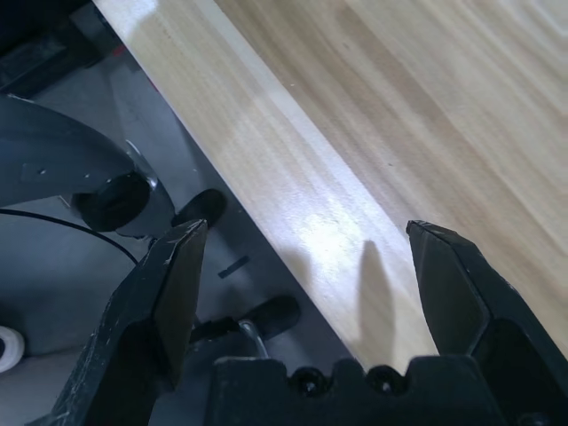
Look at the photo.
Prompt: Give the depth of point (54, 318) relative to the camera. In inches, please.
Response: Roughly 28.9 inches from the viewpoint.

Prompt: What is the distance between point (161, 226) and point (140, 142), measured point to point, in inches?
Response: Estimated: 11.5 inches.

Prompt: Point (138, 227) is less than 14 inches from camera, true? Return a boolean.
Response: false

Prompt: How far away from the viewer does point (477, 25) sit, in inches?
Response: Close to 7.1 inches.

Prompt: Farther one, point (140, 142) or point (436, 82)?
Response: It would be point (140, 142).

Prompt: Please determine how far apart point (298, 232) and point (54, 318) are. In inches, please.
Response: Roughly 30.6 inches in a straight line.

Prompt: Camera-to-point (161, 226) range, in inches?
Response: That's 22.3 inches.

